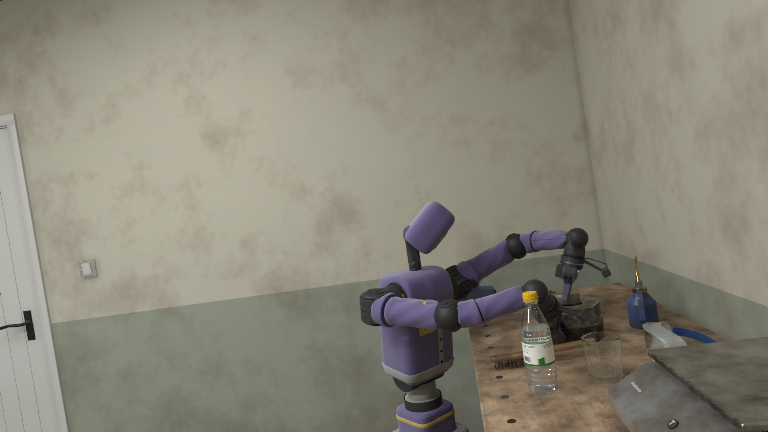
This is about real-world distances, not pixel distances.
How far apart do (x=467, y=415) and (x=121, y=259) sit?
179.5 centimetres

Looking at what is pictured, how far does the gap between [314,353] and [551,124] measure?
1.48 metres

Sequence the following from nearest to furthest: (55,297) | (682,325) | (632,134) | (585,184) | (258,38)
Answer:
(682,325)
(632,134)
(585,184)
(258,38)
(55,297)

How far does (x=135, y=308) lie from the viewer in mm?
2482

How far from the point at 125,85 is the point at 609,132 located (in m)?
2.16

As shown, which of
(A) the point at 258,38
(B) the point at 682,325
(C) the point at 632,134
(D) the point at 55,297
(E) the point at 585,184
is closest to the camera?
(B) the point at 682,325

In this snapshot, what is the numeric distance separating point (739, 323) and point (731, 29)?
2.168 feet

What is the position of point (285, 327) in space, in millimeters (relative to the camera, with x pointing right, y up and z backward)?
(-461, -521, -2392)

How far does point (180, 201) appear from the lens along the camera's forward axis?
95.63 inches

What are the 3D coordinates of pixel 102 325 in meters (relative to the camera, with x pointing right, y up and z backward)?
(-1.380, -0.537, -2.508)

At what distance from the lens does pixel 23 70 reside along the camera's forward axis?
98.43 inches

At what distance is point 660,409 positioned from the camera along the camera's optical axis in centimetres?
81.9

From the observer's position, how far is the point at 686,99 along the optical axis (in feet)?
4.22

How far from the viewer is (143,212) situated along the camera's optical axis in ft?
8.05

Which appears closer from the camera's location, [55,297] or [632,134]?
[632,134]

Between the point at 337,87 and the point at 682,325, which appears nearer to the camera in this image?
the point at 682,325

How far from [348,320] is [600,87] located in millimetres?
1439

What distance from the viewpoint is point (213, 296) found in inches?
95.65

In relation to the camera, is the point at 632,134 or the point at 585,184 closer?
the point at 632,134

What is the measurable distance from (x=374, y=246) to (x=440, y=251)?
299 mm

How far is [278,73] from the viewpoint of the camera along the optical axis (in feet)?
7.68

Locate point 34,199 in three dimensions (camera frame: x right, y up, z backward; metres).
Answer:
(-1.724, 0.081, -2.523)

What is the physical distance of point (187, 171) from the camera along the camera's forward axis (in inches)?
95.19
